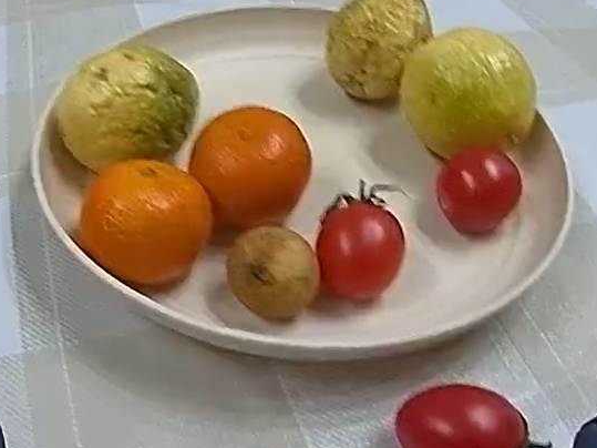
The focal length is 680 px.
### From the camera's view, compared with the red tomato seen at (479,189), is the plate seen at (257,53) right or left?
Left.

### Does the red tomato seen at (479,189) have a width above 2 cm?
Yes.

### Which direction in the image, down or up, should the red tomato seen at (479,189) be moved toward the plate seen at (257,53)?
Up.

